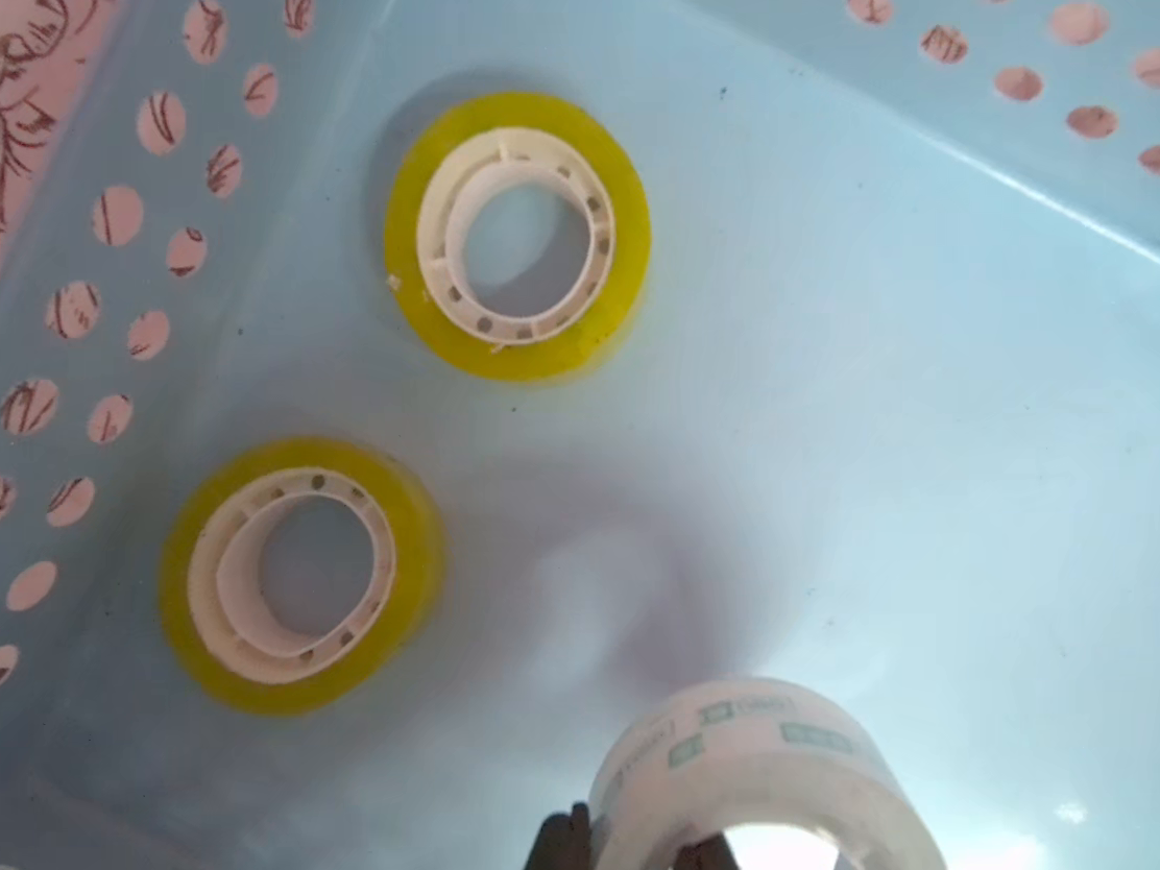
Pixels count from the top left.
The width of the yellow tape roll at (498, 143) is 0.05 m.
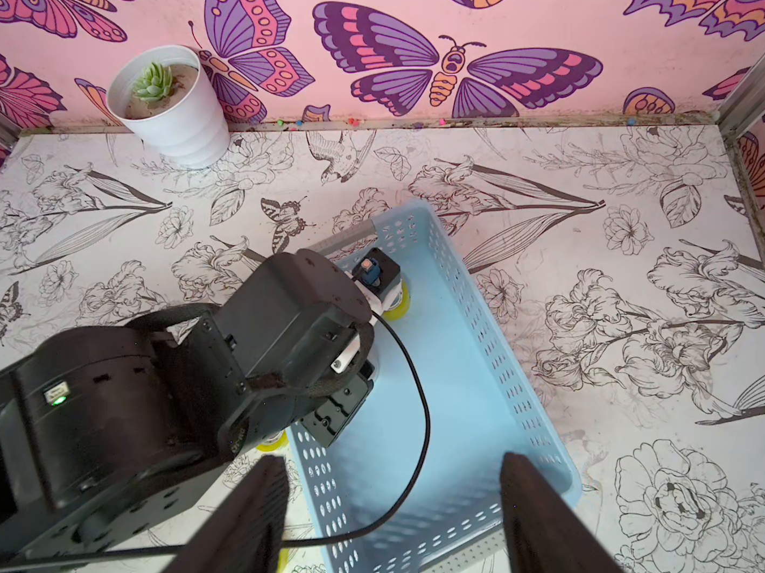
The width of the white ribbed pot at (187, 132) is 0.11 m.
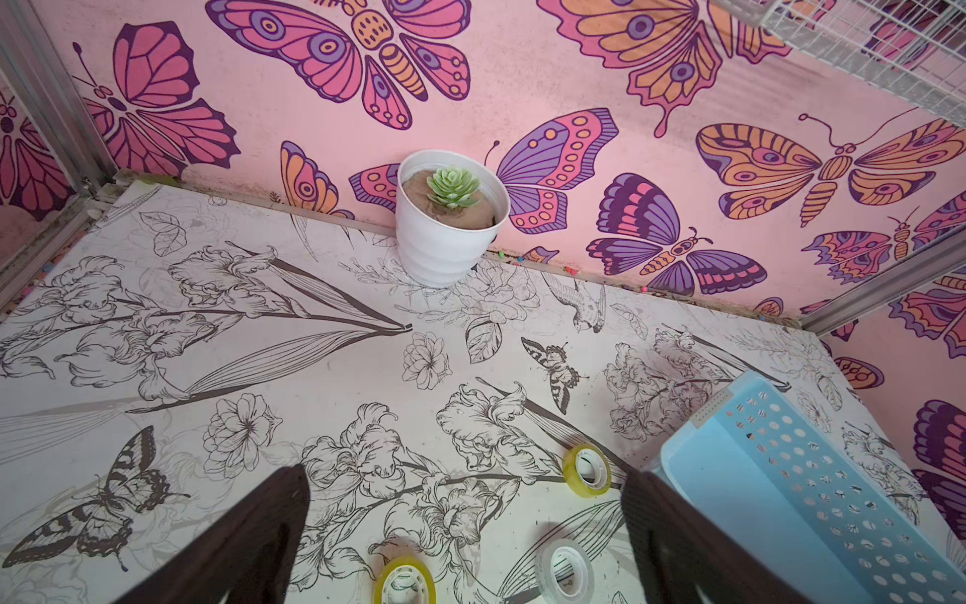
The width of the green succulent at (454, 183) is 0.05 m.
